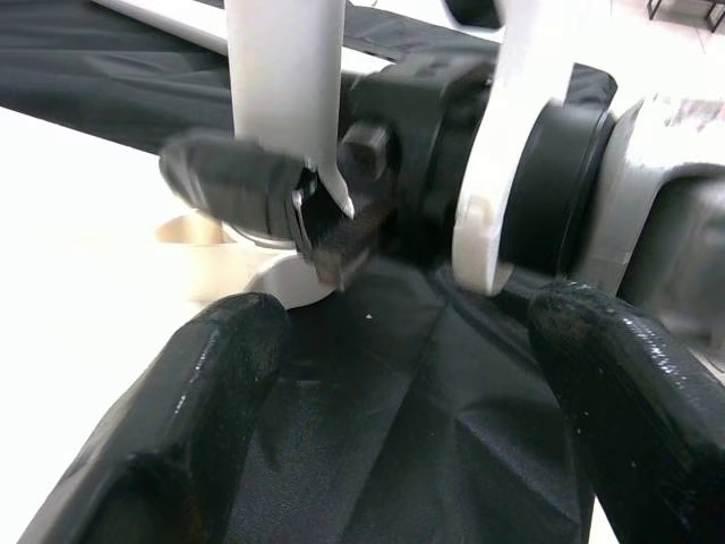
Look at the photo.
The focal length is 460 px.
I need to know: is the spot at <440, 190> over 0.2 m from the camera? no
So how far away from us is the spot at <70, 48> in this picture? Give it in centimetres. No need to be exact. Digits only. 32
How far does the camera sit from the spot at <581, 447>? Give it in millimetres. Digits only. 77
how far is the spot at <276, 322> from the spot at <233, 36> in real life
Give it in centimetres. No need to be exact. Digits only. 8
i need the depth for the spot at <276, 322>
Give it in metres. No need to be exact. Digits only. 0.09
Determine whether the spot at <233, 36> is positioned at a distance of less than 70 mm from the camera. no
